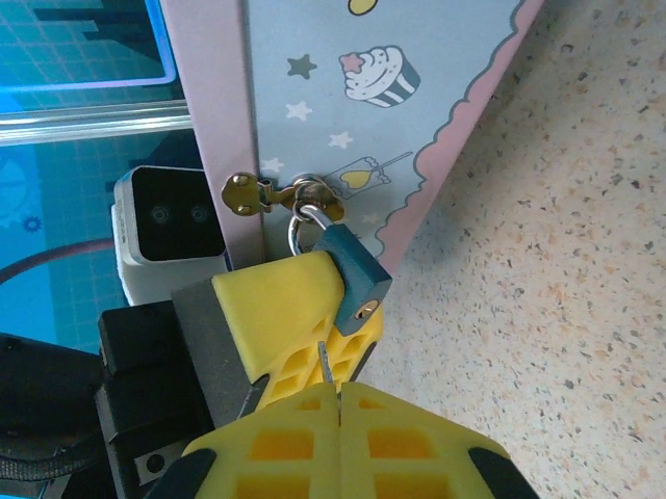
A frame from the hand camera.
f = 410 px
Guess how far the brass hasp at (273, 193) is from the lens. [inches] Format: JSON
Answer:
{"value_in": 5.1}
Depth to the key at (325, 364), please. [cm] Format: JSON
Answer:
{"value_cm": 12.4}
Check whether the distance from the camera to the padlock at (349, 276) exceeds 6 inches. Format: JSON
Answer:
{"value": false}
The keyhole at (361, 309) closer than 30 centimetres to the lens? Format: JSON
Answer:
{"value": true}
